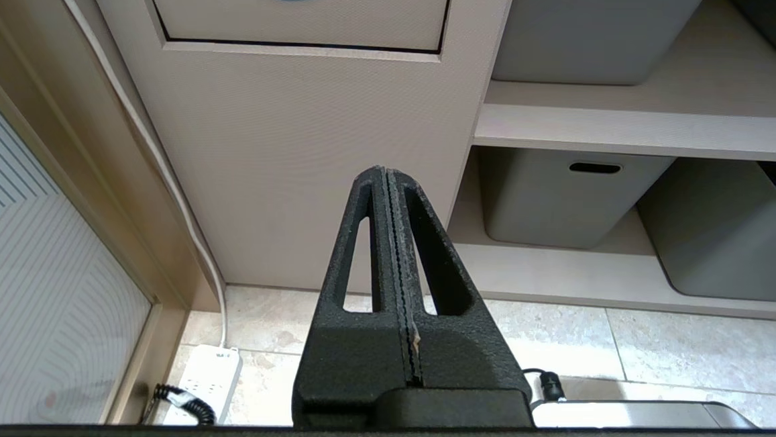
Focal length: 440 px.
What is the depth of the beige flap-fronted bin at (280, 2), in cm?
45.5
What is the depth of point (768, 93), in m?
0.613
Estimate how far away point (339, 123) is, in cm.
55.3
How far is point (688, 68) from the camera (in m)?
0.650
